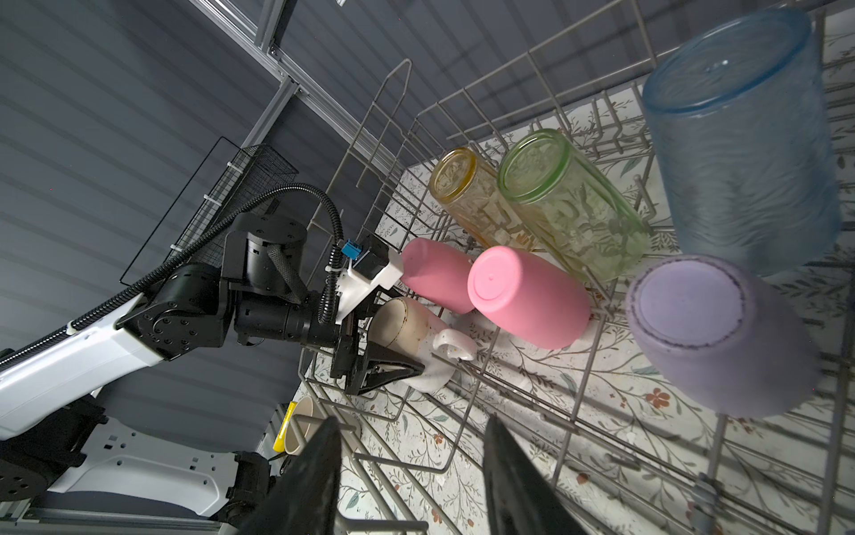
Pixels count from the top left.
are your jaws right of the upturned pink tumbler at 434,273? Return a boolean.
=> False
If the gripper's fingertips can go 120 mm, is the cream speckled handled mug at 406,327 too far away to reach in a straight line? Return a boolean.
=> True
